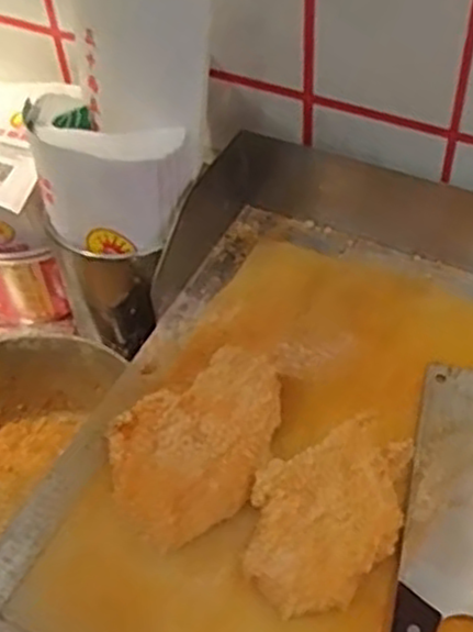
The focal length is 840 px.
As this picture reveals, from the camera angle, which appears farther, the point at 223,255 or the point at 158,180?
the point at 223,255

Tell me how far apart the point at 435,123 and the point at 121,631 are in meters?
0.415

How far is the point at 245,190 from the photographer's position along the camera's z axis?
2.346 feet

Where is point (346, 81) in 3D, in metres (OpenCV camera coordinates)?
(0.082, -0.174, 0.634)

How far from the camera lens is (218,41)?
68.1cm

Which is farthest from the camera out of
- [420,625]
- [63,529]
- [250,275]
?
[250,275]

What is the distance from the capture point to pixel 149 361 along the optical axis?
621 millimetres

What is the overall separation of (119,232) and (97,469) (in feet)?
0.612

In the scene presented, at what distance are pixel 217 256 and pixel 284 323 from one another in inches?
3.57

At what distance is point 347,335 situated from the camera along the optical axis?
61.6cm

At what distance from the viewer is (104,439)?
56.0 centimetres

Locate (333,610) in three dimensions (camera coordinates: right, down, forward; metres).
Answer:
(0.055, 0.169, 0.475)

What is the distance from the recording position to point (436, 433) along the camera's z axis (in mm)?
556

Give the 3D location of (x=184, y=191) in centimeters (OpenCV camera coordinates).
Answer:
(-3.8, -9.2, 63.2)

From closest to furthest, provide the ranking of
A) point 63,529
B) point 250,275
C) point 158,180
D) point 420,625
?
point 420,625, point 63,529, point 158,180, point 250,275

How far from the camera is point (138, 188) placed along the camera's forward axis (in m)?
0.606

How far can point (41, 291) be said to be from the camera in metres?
0.784

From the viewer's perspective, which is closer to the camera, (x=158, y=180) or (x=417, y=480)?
(x=417, y=480)

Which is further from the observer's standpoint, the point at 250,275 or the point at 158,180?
the point at 250,275

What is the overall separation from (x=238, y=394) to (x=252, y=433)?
0.032 meters

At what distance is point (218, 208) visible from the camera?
689mm

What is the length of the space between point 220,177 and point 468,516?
0.324 metres

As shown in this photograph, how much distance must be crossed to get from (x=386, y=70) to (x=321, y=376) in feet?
0.735
